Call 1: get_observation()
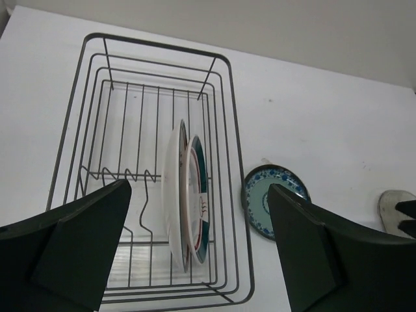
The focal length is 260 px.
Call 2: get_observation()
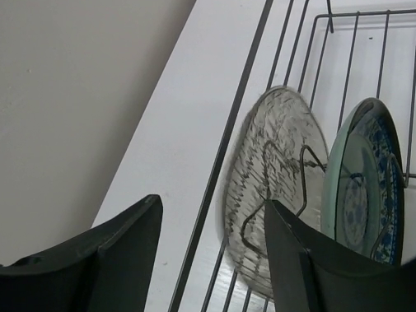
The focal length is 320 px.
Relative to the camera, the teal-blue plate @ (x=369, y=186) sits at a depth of 8.5 inches.
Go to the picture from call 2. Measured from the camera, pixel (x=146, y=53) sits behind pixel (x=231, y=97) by 2.6 inches.
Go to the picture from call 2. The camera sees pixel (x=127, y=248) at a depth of 4.1 inches.
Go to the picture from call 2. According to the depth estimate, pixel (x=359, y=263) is 2.8 inches from the camera.
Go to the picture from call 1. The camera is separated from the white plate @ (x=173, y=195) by 10.5 inches.
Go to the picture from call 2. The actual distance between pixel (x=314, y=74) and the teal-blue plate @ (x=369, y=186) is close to 7.4 inches.
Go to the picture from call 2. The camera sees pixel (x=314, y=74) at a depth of 14.3 inches.
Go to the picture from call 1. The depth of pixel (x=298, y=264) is 3.9 inches.
